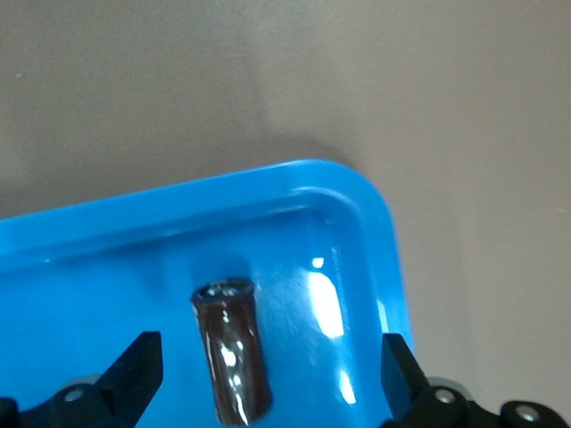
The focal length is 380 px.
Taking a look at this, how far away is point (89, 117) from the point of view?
0.174 m

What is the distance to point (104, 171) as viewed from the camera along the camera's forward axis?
178mm

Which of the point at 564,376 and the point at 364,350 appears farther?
the point at 564,376

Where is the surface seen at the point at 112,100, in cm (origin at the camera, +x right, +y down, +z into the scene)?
(-8.0, -5.2, 17.4)

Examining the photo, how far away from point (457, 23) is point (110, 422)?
20.6cm

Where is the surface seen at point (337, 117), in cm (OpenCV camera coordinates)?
(2.5, -4.7, 17.9)

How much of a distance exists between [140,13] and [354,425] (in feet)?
0.765

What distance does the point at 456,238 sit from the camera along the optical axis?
7.51 inches

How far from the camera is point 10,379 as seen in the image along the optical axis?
0.189m

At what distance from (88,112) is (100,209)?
0.180ft

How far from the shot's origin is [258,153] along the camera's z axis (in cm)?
18.0

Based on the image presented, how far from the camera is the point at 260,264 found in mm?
186

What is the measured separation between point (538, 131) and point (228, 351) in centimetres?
18.5

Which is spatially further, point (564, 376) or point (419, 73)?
point (564, 376)

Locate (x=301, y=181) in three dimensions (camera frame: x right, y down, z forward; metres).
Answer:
(0.006, -0.013, 0.151)

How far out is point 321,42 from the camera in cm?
17.4

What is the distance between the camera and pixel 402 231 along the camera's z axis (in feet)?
0.620

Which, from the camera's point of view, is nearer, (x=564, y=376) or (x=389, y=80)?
(x=389, y=80)

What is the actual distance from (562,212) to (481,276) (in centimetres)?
5.4

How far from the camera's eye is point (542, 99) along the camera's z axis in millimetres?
182
